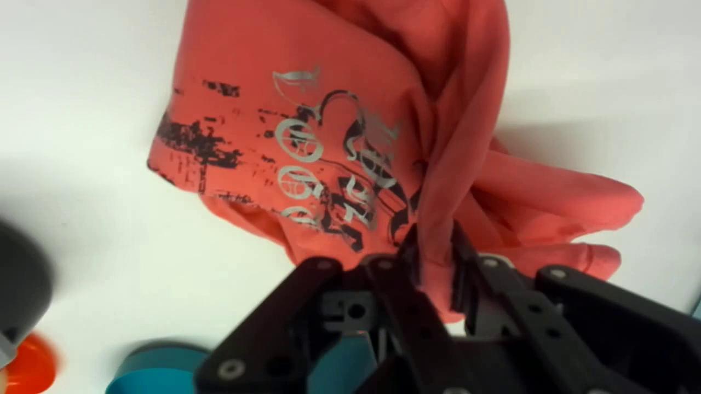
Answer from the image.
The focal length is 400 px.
- Camera distance of pixel (402, 200) (mm)? Number only.
= 181
- Depth of pixel (114, 267) from the viewer (mm)? Number only.
= 306
- Let me check the distance from pixel (58, 330) to pixel (315, 145). Give it in mm. Number only.
= 306
